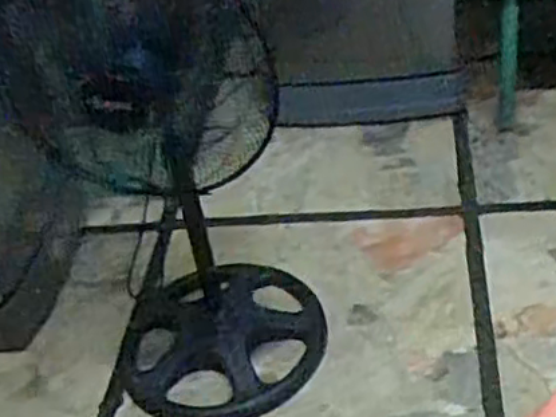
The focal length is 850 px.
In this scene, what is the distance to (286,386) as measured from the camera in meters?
1.63

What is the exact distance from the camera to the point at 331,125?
2172 millimetres

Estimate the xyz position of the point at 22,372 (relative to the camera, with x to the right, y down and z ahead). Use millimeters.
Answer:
(-506, 324, 1763)

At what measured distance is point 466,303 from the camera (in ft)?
5.56

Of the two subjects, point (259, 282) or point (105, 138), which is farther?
point (259, 282)

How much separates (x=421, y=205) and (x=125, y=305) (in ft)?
2.32

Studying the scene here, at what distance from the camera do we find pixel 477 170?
2.04 metres

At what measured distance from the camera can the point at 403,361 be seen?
163.1 centimetres

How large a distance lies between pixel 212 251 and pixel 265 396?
1.301ft

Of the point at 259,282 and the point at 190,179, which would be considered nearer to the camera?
the point at 190,179

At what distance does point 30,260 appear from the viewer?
1.91 m

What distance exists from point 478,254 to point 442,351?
26.9cm

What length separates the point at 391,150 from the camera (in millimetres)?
2104

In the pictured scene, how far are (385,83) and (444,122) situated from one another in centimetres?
17.9

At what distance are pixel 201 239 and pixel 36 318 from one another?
0.42m

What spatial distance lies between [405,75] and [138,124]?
1.00m

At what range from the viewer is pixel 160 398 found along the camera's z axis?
1638 mm

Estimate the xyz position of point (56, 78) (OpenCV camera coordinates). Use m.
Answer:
(-0.318, -0.189, 1.256)

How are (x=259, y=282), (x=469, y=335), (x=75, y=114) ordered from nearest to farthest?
(x=75, y=114), (x=469, y=335), (x=259, y=282)

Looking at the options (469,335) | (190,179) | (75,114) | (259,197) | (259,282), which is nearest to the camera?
(75,114)

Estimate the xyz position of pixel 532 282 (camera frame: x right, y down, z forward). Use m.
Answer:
(0.520, 0.152, 1.705)

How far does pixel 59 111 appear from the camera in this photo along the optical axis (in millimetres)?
1272
